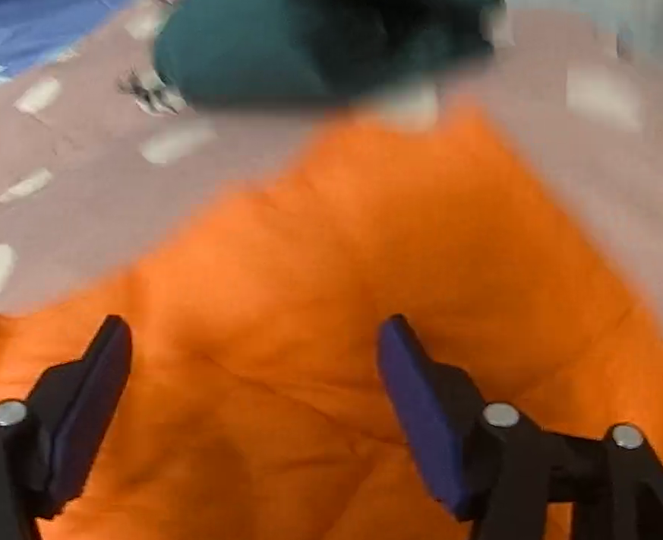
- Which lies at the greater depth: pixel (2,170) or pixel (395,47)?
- It would be pixel (2,170).
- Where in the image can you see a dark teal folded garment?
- (313,37)
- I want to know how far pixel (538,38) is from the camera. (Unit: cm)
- Its depth is about 41.5 centimeters.
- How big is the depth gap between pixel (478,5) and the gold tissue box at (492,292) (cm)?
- I can't tell, because I don't see any gold tissue box.
